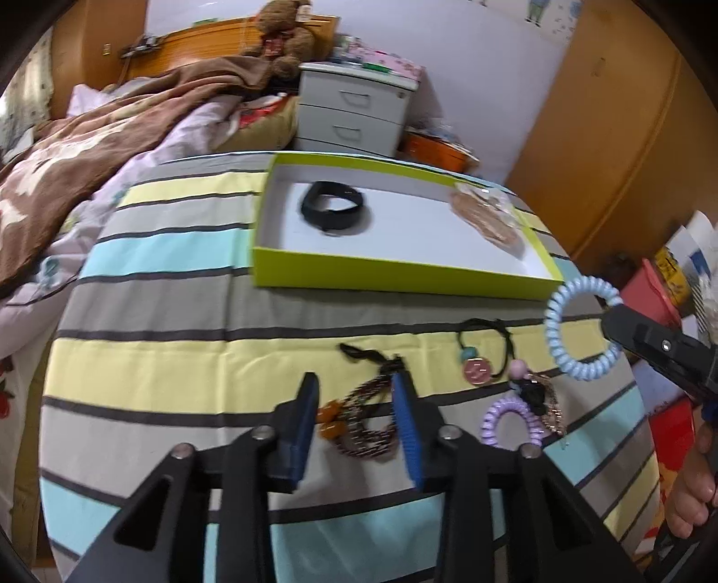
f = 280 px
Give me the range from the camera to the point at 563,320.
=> 22.9 cm.
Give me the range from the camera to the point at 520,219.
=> 27.0 cm.
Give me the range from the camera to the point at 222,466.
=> 6.5 cm.
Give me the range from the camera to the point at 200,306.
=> 15.8 cm.
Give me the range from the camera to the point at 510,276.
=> 19.2 cm.
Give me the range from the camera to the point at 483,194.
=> 27.4 cm.
